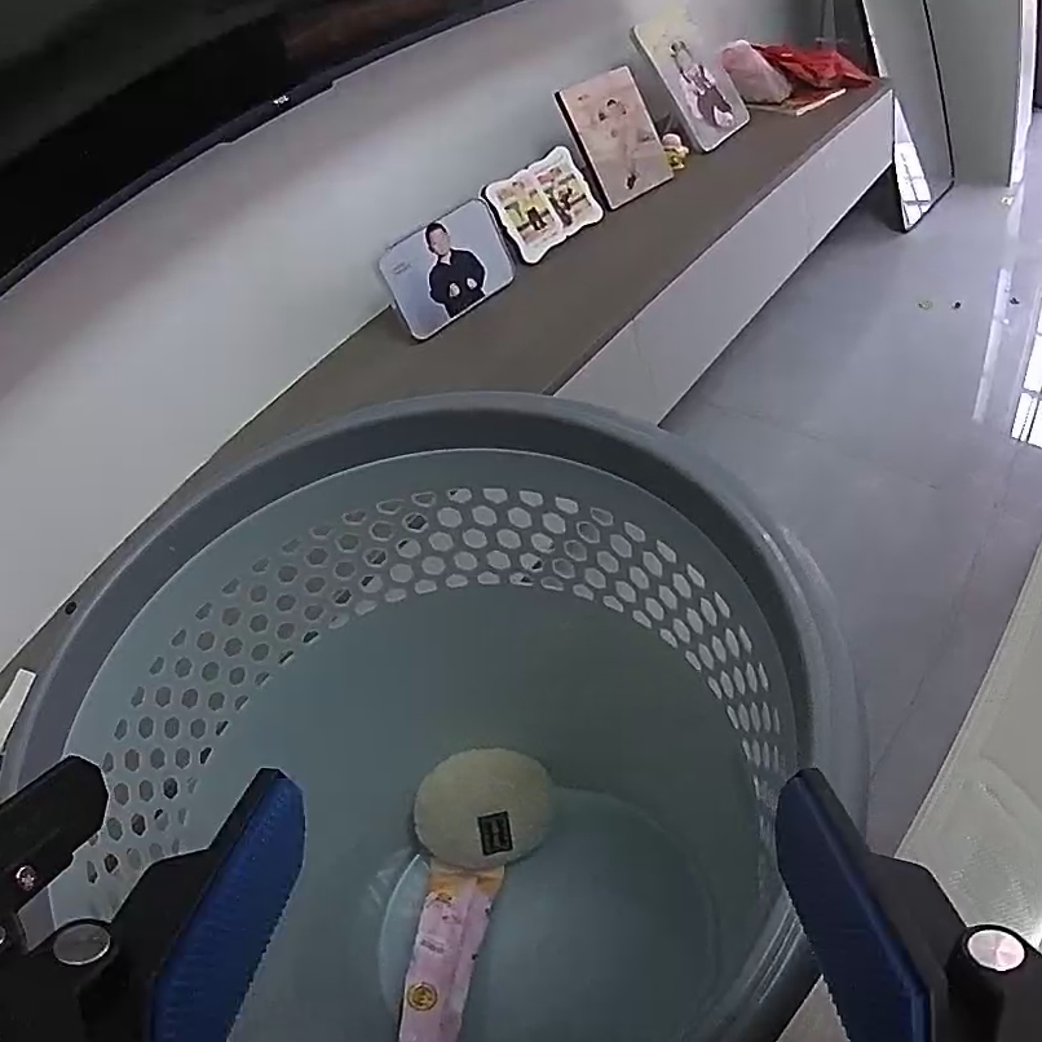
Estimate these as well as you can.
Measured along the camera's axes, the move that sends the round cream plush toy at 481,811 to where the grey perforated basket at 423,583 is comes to 0.7 in to the left, 4.7 in up and 2.8 in back.
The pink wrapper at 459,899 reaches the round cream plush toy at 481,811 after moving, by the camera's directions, 0.5 in to the right, 1.9 in up and 0.1 in forward.
